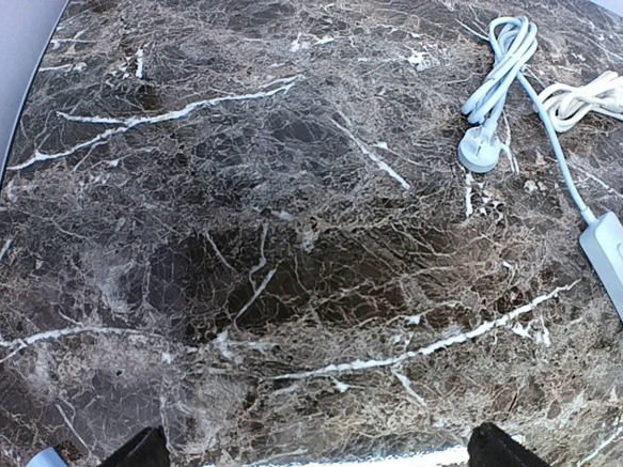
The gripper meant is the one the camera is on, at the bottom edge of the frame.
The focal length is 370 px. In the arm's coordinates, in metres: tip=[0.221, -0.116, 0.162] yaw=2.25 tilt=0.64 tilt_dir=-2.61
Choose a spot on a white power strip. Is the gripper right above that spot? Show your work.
White power strip: at (607, 246)
Spot straight below the gripper: (297, 384)
Gap right in the picture ~ 0.274 m
Gap up in the picture ~ 0.096 m
Picture right, in the arm's axes = (cos(yaw), sin(yaw)) = (cos(2.25), sin(2.25)) = (-0.628, 0.778)
Picture up, in the arm's axes = (-sin(yaw), cos(yaw)) = (-0.778, -0.628)
Move = gap right * picture right + gap up * picture up = 0.274 * (-0.628, 0.778) + 0.096 * (-0.778, -0.628) = (-0.247, 0.153) m
Goal = tip + move = (0.221, -0.116) + (-0.247, 0.153) = (-0.026, 0.037) m
Distance to move = sqrt((-0.247)**2 + 0.153**2) = 0.291 m
Lined up (within 0.02 m)? 0.291 >= 0.02, so no
